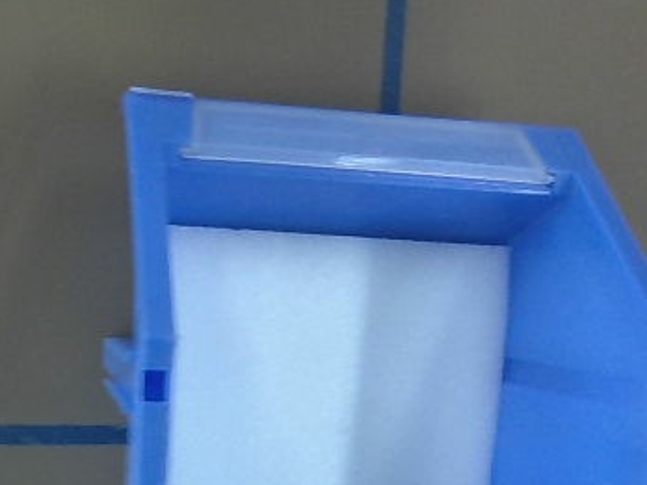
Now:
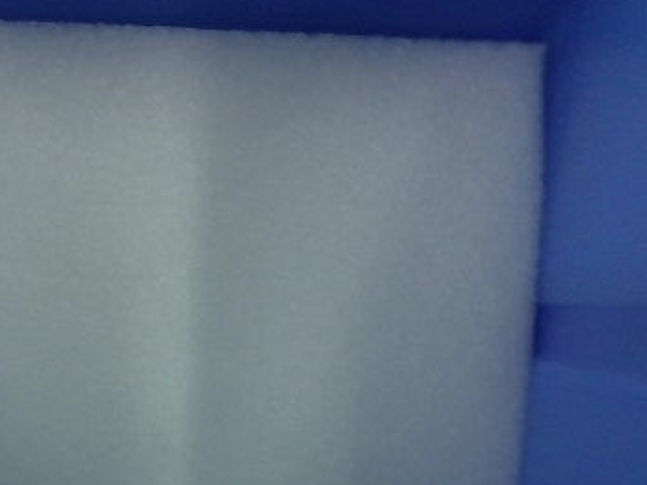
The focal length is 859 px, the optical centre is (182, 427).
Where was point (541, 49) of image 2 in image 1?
[509, 249]
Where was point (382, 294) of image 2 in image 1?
[437, 369]
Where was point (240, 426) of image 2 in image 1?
[372, 434]
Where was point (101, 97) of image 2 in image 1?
[312, 278]
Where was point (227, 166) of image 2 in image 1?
[369, 310]
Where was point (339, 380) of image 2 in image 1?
[417, 410]
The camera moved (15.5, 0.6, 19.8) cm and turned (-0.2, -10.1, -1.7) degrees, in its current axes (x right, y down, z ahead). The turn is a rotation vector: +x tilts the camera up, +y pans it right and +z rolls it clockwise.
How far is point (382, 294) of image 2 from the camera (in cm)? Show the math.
Same point in image 1: (437, 369)
Lens distortion: small
With the camera's turn undone = (437, 369) rotated by (0.2, 10.1, 1.7) degrees = (615, 372)
Disparity in x = 615 - 382 = 233 px
Pixels from centre = 615 - 182 = 433 px
Depth = (focal length * move right - pixels from centre * move ahead) / disparity = (859 * 15.5 - 433 * 19.8) / 233 = (13314.5 - 8573.4) / 233 = 4741.1 / 233 = 20.3 cm
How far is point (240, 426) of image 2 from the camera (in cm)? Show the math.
Same point in image 1: (372, 434)
Lens distortion: small
With the camera's turn undone = (372, 434) rotated by (0.2, 10.1, 1.7) degrees = (539, 440)
Disparity in x = 539 - 240 = 299 px
Pixels from centre = 539 - 182 = 357 px
Depth = (focal length * move right - pixels from centre * move ahead) / disparity = (859 * 15.5 - 357 * 19.8) / 299 = (13314.5 - 7068.6) / 299 = 6245.9 / 299 = 20.9 cm
